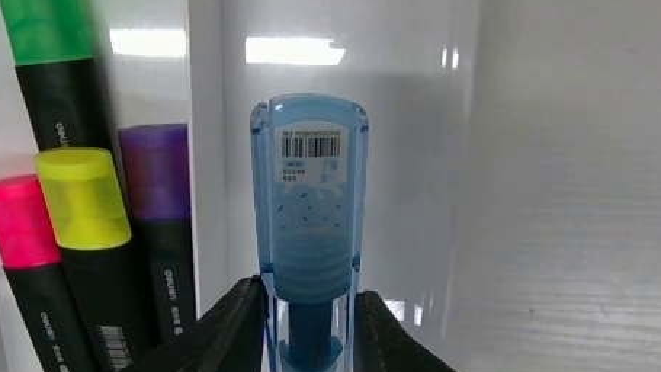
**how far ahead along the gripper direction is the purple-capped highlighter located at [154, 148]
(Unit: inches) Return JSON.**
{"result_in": 2.5}

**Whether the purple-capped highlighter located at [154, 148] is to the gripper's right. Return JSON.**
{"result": false}

